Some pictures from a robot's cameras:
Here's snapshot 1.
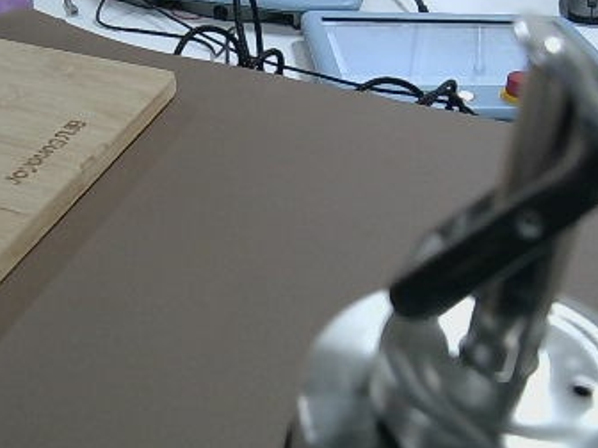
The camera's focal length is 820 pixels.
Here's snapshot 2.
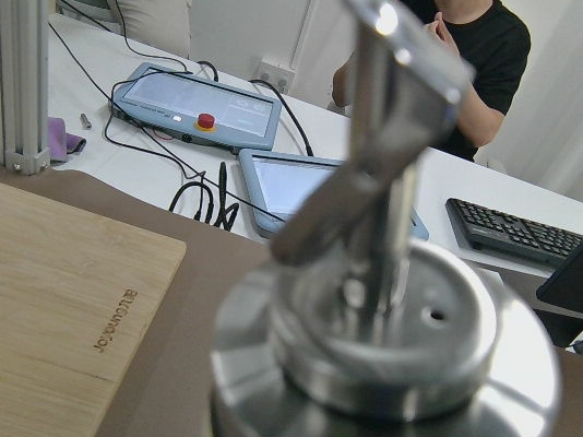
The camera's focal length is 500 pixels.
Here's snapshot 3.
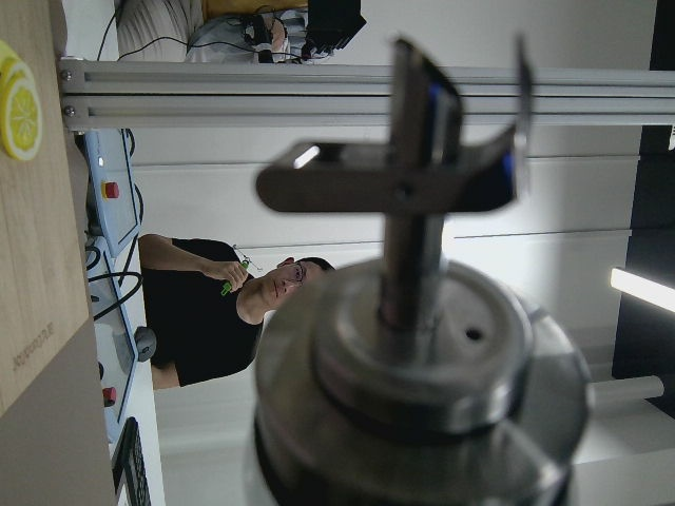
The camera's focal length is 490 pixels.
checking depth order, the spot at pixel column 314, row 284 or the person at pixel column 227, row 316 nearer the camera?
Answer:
the spot at pixel column 314, row 284
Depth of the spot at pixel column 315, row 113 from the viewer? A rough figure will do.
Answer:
0.52 metres
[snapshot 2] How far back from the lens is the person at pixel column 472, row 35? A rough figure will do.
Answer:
1.35 metres
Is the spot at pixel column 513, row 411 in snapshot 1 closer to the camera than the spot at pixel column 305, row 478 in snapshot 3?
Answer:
yes
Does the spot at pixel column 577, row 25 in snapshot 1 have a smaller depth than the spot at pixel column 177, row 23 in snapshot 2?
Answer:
yes
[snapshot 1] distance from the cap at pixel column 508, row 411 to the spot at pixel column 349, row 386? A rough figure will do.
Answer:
0.02 metres
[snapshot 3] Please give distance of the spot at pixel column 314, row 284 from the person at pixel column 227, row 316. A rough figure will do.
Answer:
1.42 metres
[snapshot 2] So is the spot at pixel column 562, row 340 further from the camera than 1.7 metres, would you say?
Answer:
no
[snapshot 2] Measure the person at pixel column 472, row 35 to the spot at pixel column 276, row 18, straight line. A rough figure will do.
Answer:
1.17 metres
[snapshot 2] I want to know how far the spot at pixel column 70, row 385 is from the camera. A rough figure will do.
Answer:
0.36 metres
